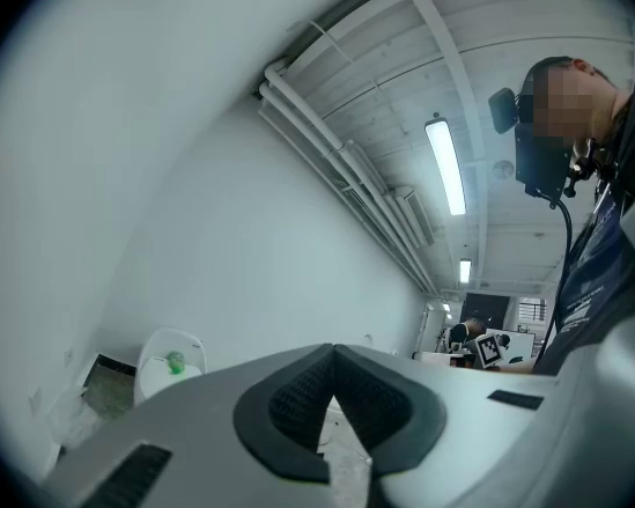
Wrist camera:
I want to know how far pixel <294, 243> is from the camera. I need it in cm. 226.3 cm
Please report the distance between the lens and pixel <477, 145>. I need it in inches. 50.2 in
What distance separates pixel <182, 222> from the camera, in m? 1.433 m
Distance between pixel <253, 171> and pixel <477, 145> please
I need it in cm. 254.4 cm
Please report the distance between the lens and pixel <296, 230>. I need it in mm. 2285 mm
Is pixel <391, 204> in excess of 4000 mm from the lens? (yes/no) no
